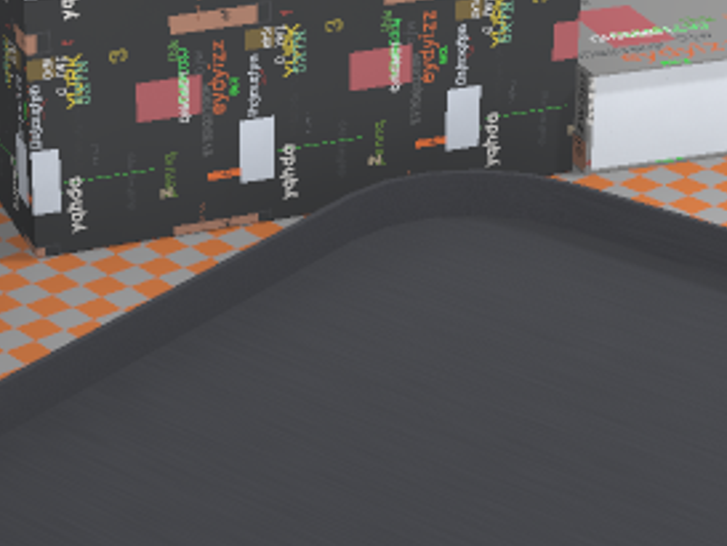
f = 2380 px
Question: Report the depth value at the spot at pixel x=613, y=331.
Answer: 69.2 cm

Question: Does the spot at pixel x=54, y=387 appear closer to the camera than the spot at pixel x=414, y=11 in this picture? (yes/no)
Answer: Yes

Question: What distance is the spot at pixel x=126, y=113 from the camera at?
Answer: 72.6 cm

